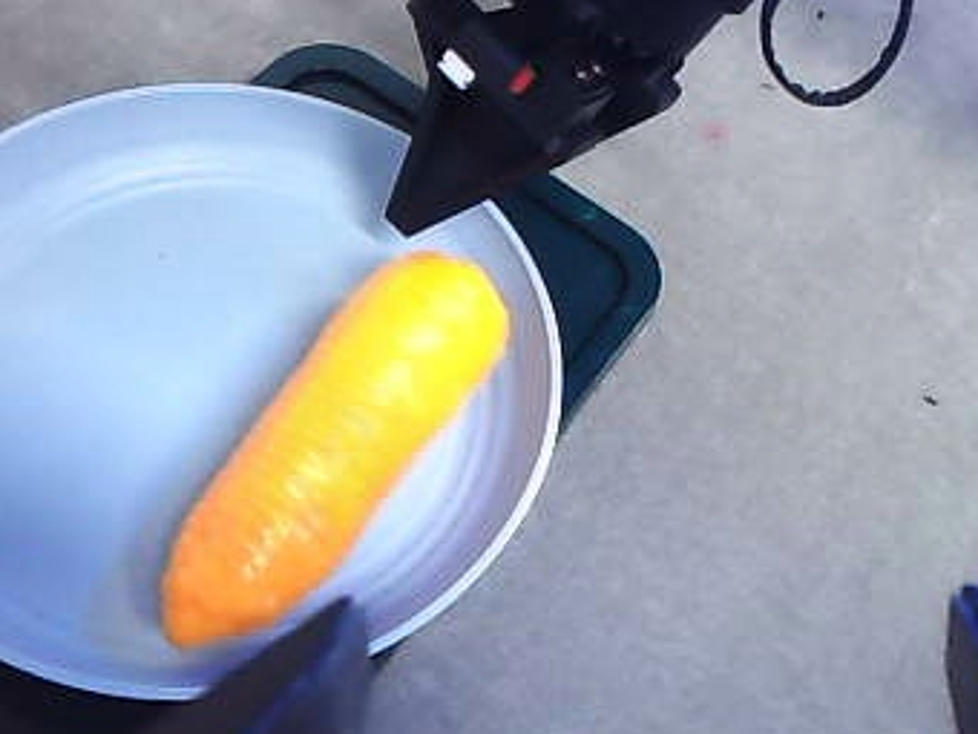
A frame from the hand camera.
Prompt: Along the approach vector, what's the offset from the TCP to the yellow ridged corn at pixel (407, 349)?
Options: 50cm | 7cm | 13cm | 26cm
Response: 26cm

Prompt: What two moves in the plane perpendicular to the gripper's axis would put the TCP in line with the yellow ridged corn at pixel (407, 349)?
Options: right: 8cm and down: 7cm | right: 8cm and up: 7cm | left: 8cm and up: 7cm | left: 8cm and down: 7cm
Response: left: 8cm and down: 7cm

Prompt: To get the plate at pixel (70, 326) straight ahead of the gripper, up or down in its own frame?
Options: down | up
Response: down

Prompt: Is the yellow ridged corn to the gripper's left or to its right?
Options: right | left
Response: left

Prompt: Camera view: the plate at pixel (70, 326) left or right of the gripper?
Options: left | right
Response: left

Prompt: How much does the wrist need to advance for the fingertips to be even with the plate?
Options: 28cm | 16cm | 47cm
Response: 28cm

